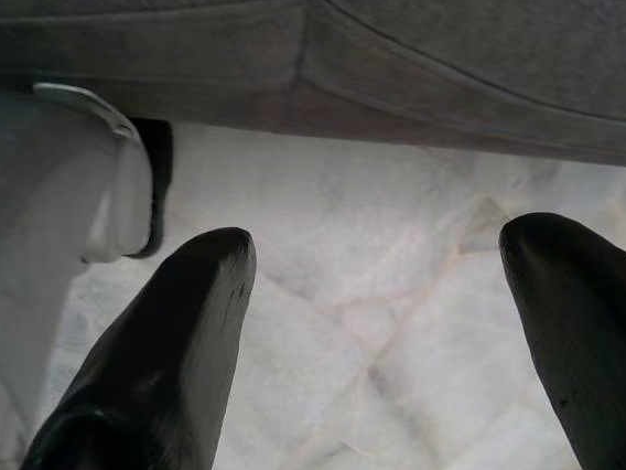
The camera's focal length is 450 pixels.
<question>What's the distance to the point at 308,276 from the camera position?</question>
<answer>approx. 65 centimetres</answer>
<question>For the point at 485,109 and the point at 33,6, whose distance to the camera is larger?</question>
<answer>the point at 485,109</answer>
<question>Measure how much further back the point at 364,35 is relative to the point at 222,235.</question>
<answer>approx. 13 centimetres</answer>
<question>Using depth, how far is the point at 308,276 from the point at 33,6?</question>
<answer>approx. 49 centimetres</answer>
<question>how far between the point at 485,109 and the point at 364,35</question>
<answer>approx. 11 centimetres</answer>
